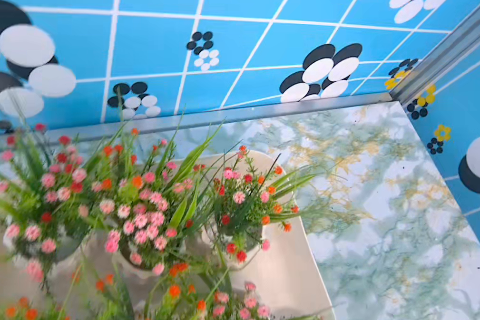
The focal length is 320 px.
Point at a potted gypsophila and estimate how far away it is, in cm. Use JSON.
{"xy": [250, 191], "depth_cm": 31.7}
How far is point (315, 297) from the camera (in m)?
0.39
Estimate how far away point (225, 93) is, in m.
0.53
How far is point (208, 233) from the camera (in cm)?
32.3
